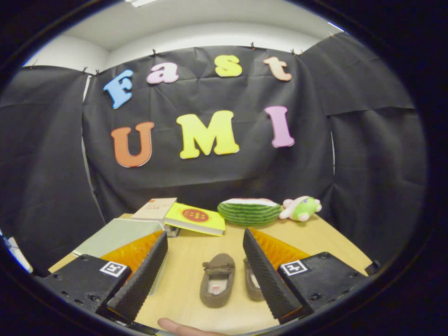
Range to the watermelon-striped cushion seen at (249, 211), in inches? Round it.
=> 23 inches or so.
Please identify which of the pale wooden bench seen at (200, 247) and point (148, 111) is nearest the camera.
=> The pale wooden bench seen at (200, 247) is in front.
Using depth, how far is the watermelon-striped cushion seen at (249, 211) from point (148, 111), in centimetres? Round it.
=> Roughly 81 centimetres.
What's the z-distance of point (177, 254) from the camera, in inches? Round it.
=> I'd estimate 16 inches.
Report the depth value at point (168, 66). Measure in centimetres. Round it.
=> It's roughly 68 centimetres from the lens.
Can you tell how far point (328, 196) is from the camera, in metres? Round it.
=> Roughly 0.78 metres from the viewpoint.
